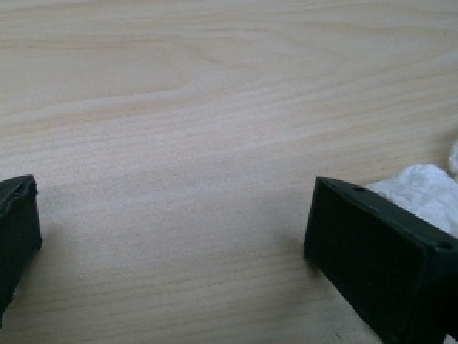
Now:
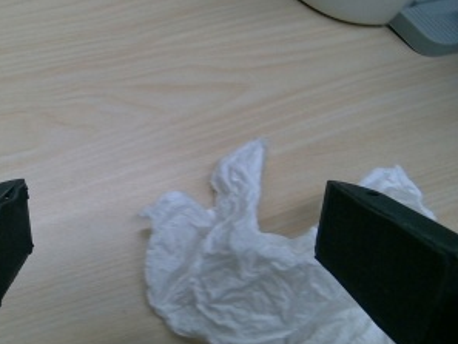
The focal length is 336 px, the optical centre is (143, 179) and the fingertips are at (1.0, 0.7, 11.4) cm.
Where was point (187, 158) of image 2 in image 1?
[395, 123]
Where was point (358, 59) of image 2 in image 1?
out of view
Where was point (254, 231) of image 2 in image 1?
out of view
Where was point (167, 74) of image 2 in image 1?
[348, 12]
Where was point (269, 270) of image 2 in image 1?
out of view
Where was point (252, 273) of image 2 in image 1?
out of view
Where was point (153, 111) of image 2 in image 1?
[336, 57]
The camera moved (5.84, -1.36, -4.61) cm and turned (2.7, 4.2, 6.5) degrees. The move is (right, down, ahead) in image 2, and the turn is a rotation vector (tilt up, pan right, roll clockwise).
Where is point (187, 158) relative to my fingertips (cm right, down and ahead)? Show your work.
In image 1: (395, 123)
Lens distortion: small
Corrected for the turn = (395, 123) rotated by (-2.7, -4.2, -6.5) degrees = (350, 116)
Disparity in x = 350 - 187 = 163 px
Pixels from centre = 350 - 143 = 207 px
Depth = (focal length * move right - pixels from centre * move ahead) / disparity = (336 * 5.84 - 207 * (-4.61)) / 163 = (1962.24 - (-954.27)) / 163 = 2916.51 / 163 = 17.9 cm
Right of the camera = (x - centre x) * depth / focal length = (187 - 143) * 17.9 / 336 = 2.3 cm
Down from the camera = (y - centre y) * depth / focal length = (158 - 179) * 17.9 / 336 = -1.1 cm
Offset = (right, down, depth) - fingertips = (2.3, -1.1, 17.9) - (1.0, 0.7, 11.4) = (1.3, -1.8, 6.5) cm
Between the fingers? no
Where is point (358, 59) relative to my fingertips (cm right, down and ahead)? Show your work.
In image 1: out of view, so can't triangulate
Depth by eye: about 21.8 cm
Right of the camera: about 14.1 cm
Down from the camera: about -7.9 cm
Offset = (right, down, depth) - fingertips = (14.1, -7.9, 21.8) - (1.0, 0.7, 11.4) = (13.1, -8.6, 10.4) cm
Between the fingers? no
